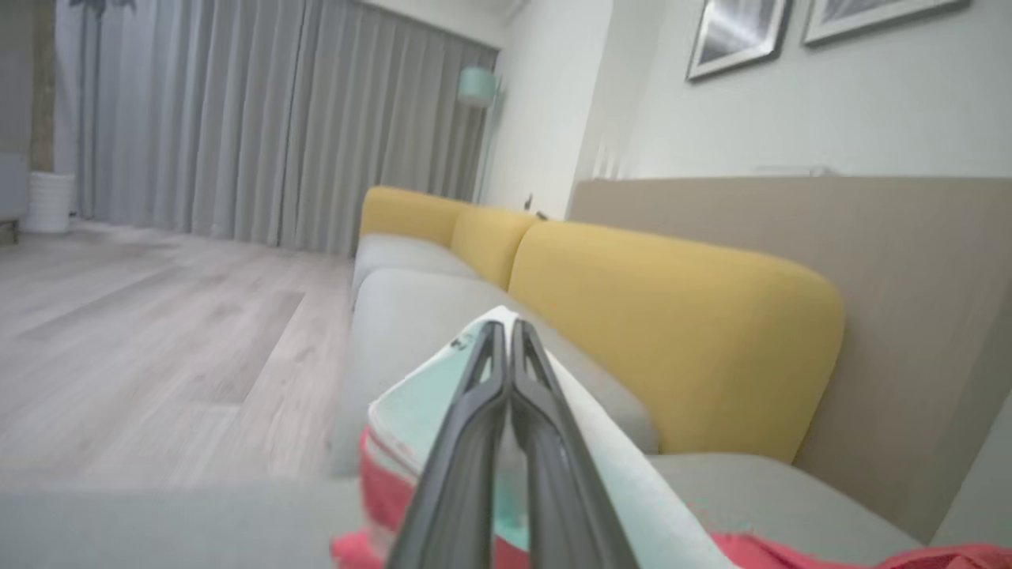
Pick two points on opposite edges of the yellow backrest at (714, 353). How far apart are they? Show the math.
Real span: about 70.6 cm
Opposite edges: (549, 323), (829, 375)
Span in the image = sqrt((829 - 549)^2 + (375 - 323)^2) = 285 px
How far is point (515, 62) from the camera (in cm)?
287.1
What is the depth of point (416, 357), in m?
0.710
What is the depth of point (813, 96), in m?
1.132
